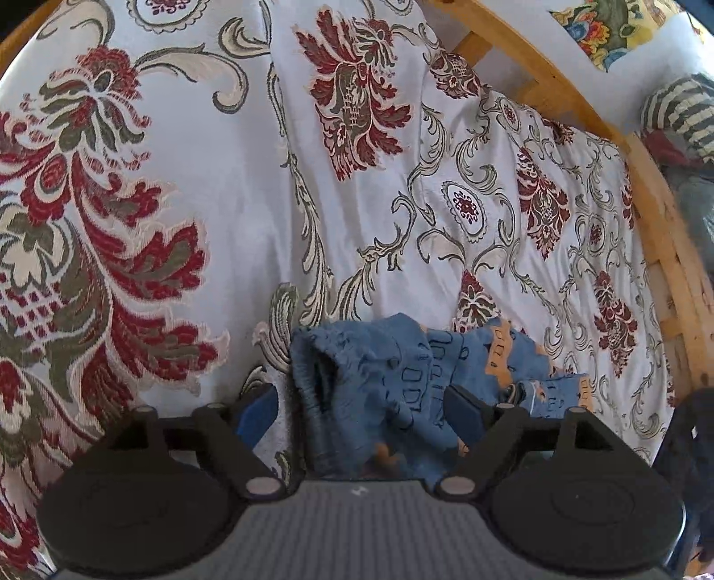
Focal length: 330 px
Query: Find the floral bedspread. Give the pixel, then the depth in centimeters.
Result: (214, 213), 13.1 centimetres
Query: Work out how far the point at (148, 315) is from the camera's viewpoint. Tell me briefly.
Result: 10.1 centimetres or so.
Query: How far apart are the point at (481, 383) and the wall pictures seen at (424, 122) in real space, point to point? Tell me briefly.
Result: I don't see the wall pictures anywhere in the frame.
